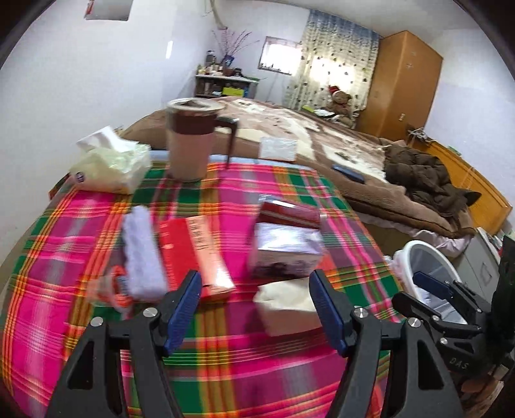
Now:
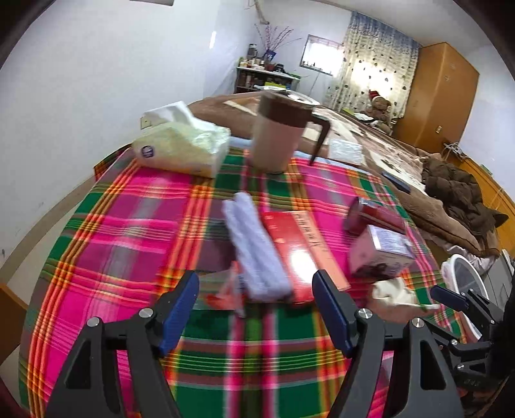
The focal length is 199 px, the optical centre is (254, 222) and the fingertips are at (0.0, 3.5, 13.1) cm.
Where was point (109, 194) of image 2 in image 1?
[53, 217]
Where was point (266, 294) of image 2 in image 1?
[142, 294]
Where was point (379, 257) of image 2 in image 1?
[266, 257]
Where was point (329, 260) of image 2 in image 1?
[214, 262]
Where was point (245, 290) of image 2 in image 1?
[127, 291]
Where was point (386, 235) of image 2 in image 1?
[278, 233]
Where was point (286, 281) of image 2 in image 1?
[162, 283]
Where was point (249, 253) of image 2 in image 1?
[134, 259]
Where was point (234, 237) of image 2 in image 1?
[125, 246]
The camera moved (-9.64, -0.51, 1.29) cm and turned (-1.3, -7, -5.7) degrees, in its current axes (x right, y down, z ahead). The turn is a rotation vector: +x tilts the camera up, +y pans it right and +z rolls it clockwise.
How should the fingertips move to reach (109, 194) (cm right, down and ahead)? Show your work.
Match in image 1: (53, 217)
Lens distortion: too large to triangulate
Depth ≈ 21.5 cm
Right of the camera ≈ -19.7 cm
Down from the camera ≈ -3.8 cm
From the fingertips = (right, down, depth) - fingertips = (-19.7, -3.8, 21.5) - (0.0, 3.5, 13.1) = (-19.7, -7.3, 8.4) cm
Would closing now pinch that exact spot? no
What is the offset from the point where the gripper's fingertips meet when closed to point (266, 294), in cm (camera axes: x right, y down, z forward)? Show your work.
Match in image 1: (142, 294)
Lens distortion: too large to triangulate
Depth ≈ 14.9 cm
Right of the camera ≈ 0.9 cm
Down from the camera ≈ 5.6 cm
From the fingertips = (right, down, depth) - fingertips = (0.9, 5.6, 14.9) - (0.0, 3.5, 13.1) = (0.9, 2.1, 1.8) cm
Would closing now pinch that exact spot? no
